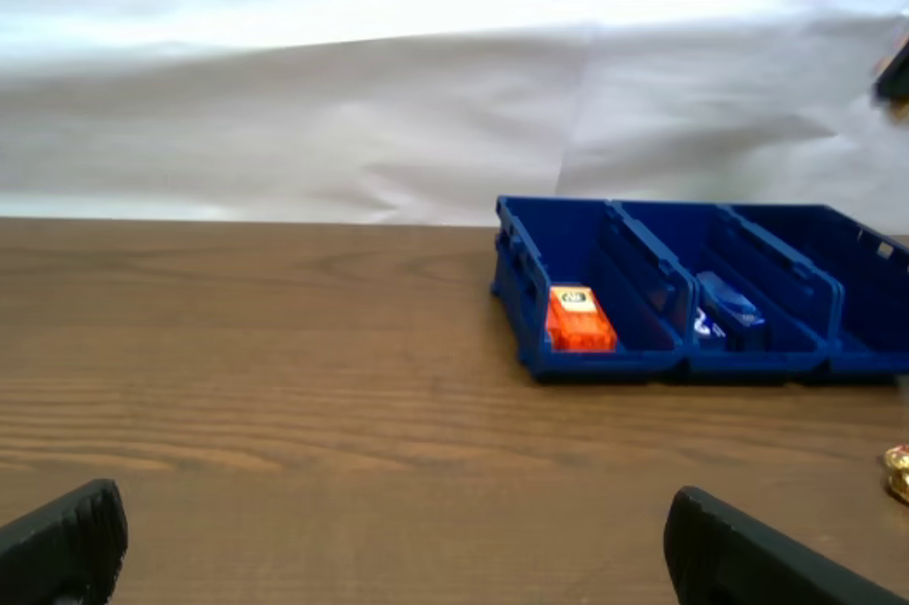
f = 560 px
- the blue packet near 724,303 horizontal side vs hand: Right.
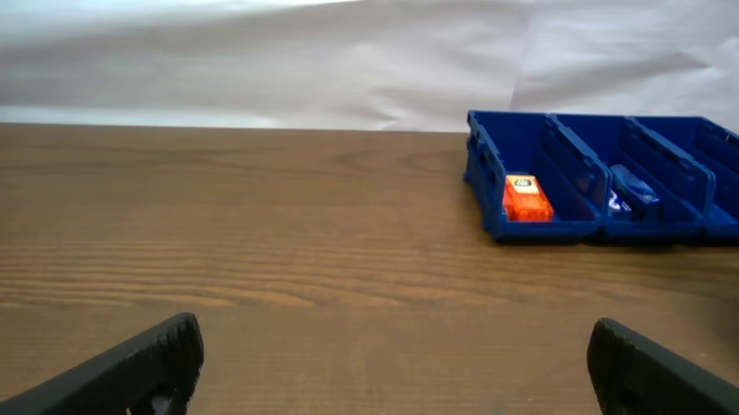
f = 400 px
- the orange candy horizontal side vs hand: Right.
